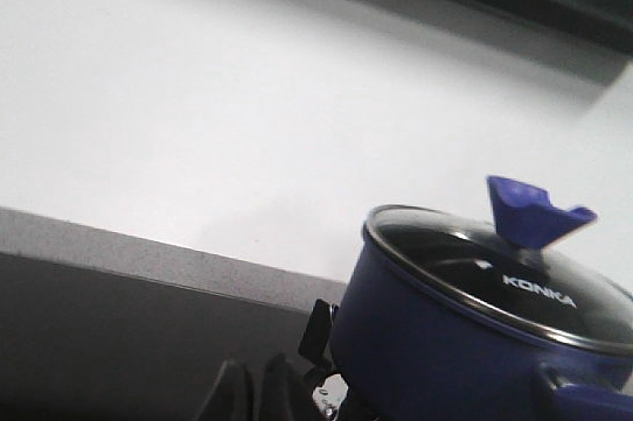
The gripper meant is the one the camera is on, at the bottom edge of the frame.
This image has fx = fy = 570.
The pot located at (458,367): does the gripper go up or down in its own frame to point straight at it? down
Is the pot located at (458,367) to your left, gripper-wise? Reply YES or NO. NO
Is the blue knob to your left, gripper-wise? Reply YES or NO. NO
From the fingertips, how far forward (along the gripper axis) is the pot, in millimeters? ~145 mm
